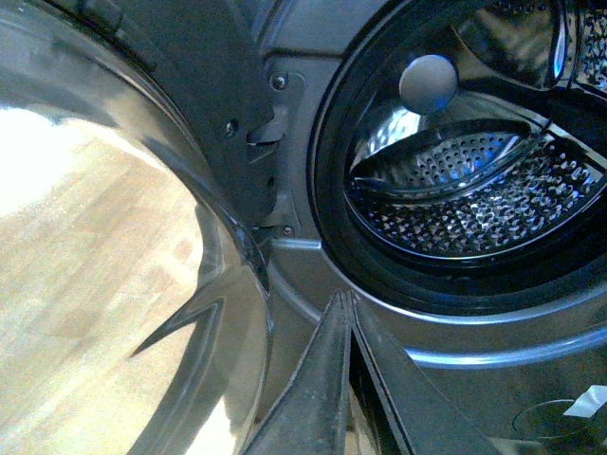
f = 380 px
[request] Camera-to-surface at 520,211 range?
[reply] 63.7 cm
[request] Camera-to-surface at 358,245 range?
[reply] 40.5 cm
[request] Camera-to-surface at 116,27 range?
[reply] 15.8 cm
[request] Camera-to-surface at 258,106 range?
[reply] 26.9 cm
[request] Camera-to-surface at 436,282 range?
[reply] 46.7 cm
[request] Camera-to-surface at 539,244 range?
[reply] 47.6 cm
